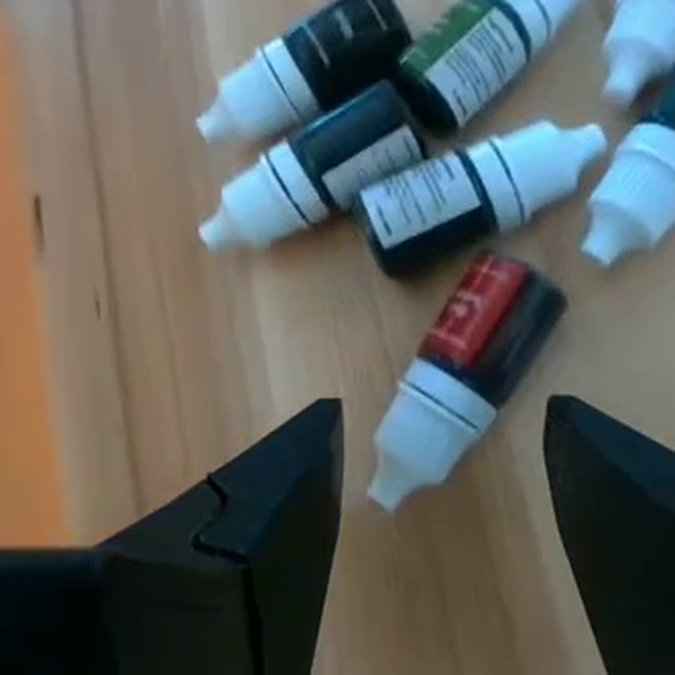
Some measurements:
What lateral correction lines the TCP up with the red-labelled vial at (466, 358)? right: 0.3cm
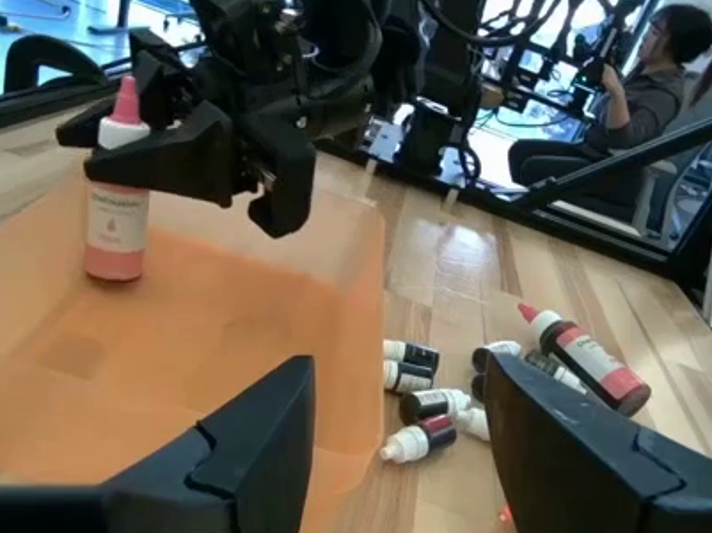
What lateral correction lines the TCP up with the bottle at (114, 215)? left: 14.7cm
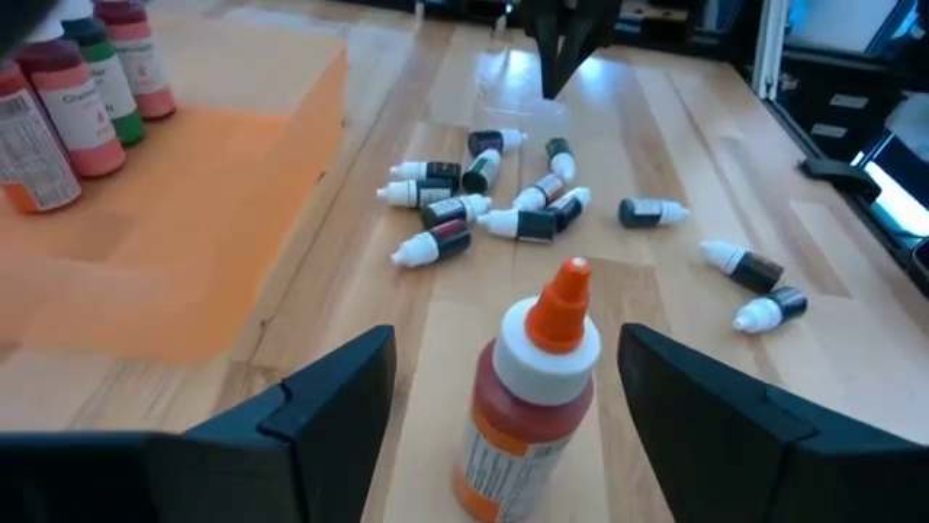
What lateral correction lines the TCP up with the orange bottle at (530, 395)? right: 0.6cm
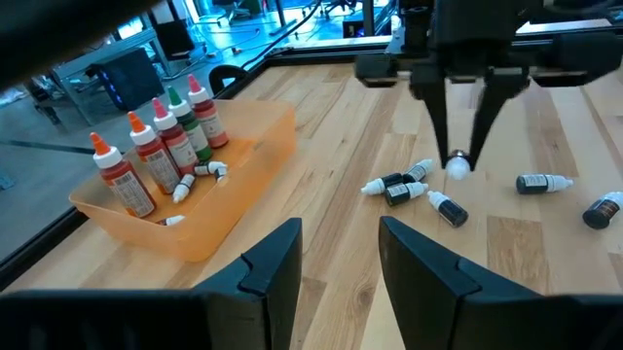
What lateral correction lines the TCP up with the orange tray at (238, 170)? left: 9.6cm
